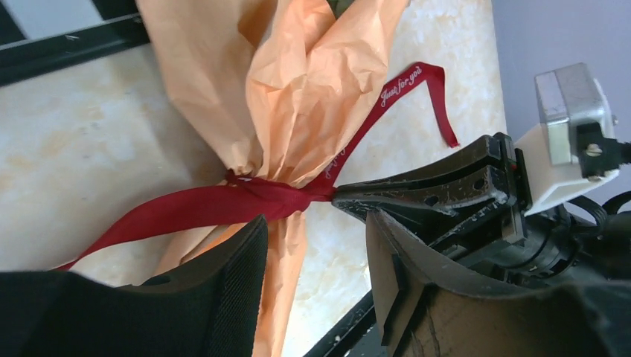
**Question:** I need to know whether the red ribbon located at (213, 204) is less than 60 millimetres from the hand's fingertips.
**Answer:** no

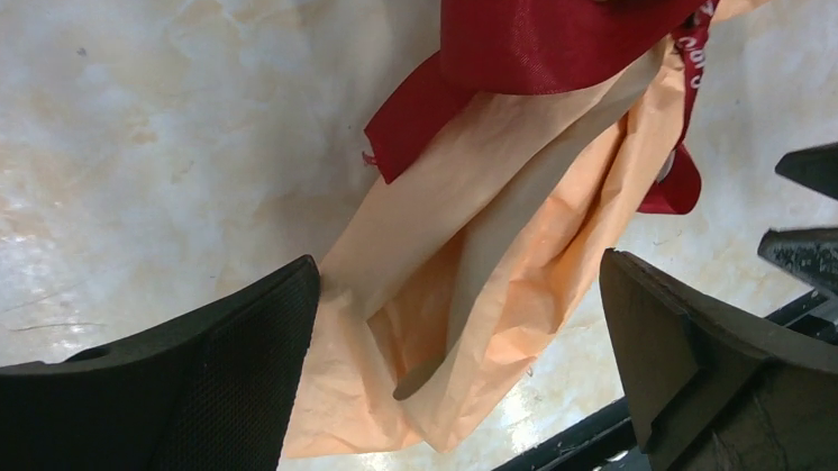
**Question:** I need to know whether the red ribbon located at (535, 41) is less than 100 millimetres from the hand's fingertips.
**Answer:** yes

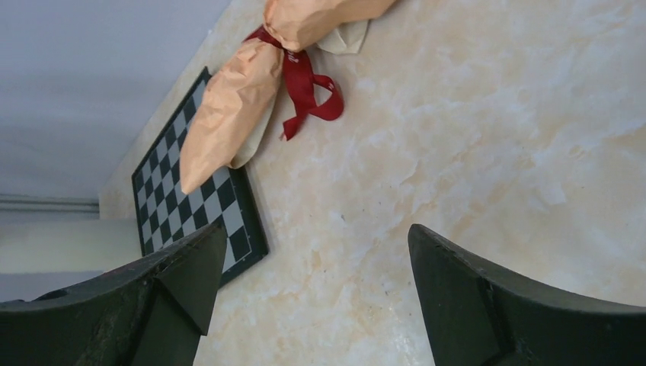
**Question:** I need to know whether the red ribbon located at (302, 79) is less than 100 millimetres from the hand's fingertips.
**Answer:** no

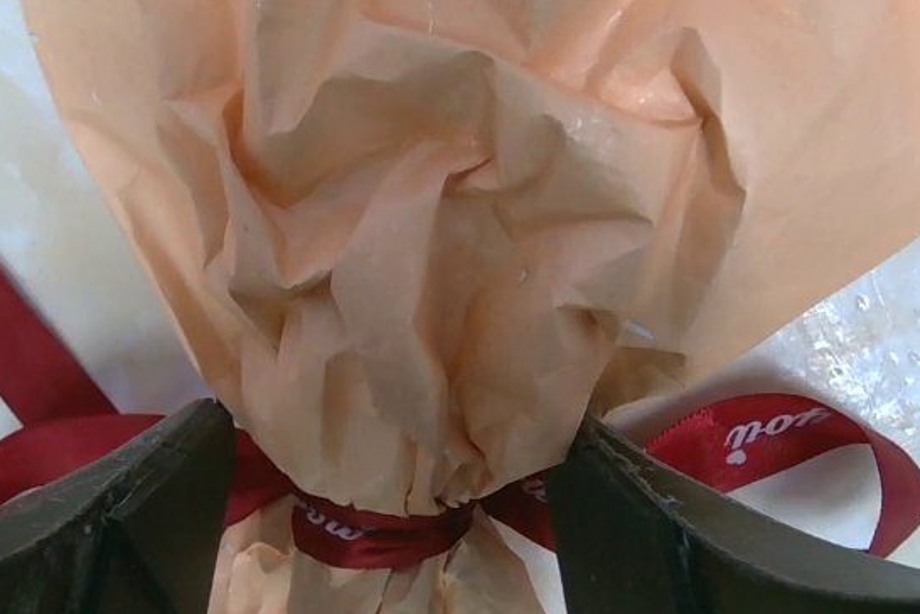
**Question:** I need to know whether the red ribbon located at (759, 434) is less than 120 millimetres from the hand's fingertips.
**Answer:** yes

